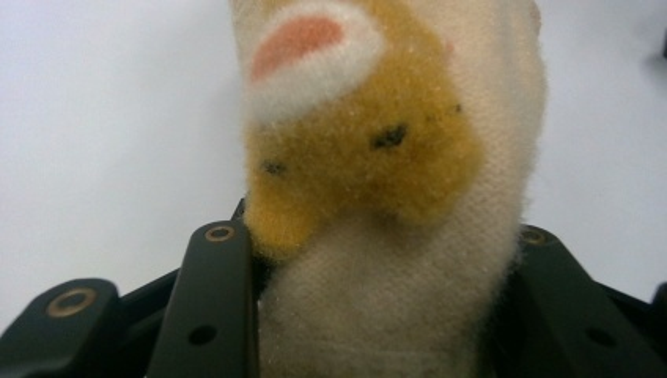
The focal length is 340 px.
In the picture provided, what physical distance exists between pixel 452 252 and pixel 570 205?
0.142 meters

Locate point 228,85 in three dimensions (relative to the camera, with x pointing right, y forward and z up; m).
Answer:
(-0.055, 0.179, 0.054)

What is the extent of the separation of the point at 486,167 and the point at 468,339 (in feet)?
0.117

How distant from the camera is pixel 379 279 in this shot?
0.070 meters

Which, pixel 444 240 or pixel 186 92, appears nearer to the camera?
pixel 444 240

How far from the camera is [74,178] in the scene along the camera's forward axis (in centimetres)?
16.3

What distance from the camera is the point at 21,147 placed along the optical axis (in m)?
0.165

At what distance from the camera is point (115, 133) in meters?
0.170

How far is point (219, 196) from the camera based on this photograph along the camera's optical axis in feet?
0.540

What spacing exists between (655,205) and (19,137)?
32.0cm

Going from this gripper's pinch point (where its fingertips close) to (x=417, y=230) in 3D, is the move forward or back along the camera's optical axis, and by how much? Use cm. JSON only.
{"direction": "back", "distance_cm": 4.1}

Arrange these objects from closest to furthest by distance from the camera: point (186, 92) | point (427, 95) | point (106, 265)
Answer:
point (427, 95)
point (106, 265)
point (186, 92)

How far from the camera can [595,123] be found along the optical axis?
0.181m

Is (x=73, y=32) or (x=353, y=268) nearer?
(x=353, y=268)

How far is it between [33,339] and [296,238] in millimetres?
45

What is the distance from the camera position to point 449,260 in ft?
0.216

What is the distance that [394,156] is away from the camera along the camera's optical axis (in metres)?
0.063

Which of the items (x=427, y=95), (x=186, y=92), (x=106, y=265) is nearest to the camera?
(x=427, y=95)

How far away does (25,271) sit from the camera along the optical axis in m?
0.152

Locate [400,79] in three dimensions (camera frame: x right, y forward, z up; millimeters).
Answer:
(12, 60, 19)

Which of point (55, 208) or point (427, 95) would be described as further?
point (55, 208)

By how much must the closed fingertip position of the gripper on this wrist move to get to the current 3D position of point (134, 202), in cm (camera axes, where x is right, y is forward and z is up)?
(-10.0, 5.4, -1.1)

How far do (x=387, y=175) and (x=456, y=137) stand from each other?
14mm

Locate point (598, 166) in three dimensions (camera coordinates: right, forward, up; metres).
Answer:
(0.138, 0.176, 0.012)

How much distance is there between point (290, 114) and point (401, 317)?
4.6cm

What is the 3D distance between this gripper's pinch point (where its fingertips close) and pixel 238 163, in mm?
81

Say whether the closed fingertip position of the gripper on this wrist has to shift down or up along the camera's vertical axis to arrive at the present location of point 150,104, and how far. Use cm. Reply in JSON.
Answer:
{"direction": "up", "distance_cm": 3.9}
